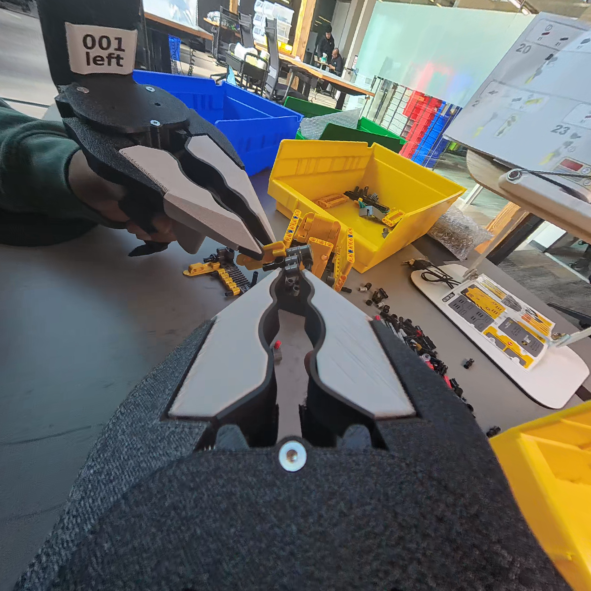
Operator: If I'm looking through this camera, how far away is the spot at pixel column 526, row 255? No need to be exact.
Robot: 272cm
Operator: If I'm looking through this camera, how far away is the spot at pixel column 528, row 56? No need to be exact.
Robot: 27cm
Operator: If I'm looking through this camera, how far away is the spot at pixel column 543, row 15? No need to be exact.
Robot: 26cm
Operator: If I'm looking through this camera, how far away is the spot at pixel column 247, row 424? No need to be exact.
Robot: 7cm
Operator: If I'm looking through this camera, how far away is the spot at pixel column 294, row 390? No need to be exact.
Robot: 21cm
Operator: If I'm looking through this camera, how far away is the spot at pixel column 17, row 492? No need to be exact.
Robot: 13cm
